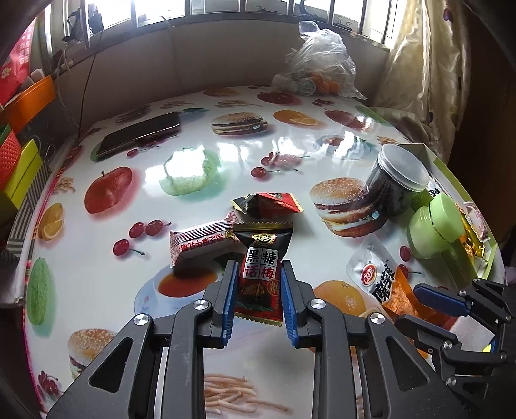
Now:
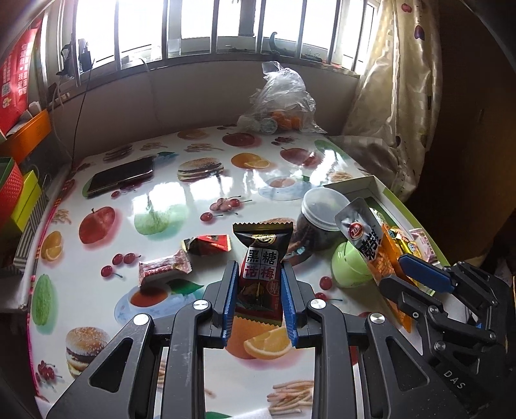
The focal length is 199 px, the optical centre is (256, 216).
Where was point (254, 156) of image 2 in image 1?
[299, 114]
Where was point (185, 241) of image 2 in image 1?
[237, 200]
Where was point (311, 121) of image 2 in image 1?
[351, 86]
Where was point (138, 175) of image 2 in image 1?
[161, 130]
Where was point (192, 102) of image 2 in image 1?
[219, 60]
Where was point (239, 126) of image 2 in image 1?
[274, 85]
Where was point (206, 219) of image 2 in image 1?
[258, 175]
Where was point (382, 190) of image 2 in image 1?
[432, 159]
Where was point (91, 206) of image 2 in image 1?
[100, 169]
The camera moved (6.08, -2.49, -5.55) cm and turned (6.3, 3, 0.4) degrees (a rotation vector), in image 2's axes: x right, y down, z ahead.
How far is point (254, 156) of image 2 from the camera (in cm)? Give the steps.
Same point in image 1: (299, 114)
Lens distortion: too large to triangulate
Depth ≈ 39.3 cm
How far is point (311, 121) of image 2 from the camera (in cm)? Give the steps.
Same point in image 1: (351, 86)
Lens distortion: too large to triangulate
Depth ≈ 44.1 cm
